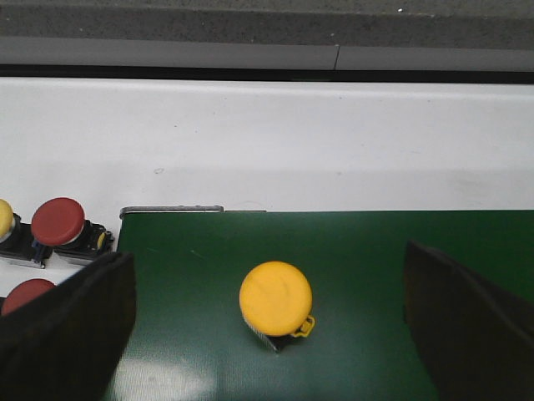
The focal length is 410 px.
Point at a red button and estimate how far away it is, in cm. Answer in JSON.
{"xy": [58, 221], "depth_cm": 30.1}
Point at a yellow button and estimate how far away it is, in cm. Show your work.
Pixel: (275, 294)
Endpoints: (275, 261), (275, 335)
Apparent span = 335 - 261 = 74 px
Real span ≈ 4.2 cm
Depth = focal length · real span / apparent span = 410 · 4.2 / 74 = 23.3 cm
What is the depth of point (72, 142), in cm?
42.1
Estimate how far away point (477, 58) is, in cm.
43.6
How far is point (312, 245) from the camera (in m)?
0.302
